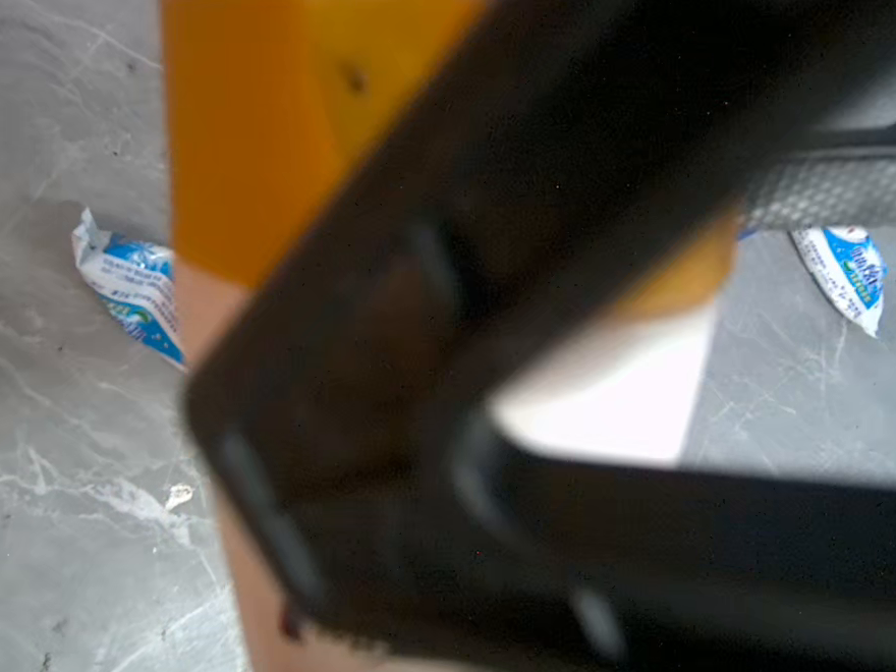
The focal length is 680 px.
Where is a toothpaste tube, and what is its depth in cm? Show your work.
Location: (130, 270)
Edges: (114, 317), (159, 245)
Size in pixels = sqrt((159 - 114)^2 + (317 - 245)^2) = 85 px
Real size ≈ 2.3 cm
Depth = focal length * real size / size in pixels = 680 * 2.3 / 85 = 18.4 cm
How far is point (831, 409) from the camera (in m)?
0.287
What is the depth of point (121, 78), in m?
0.197
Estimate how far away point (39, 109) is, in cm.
19.0
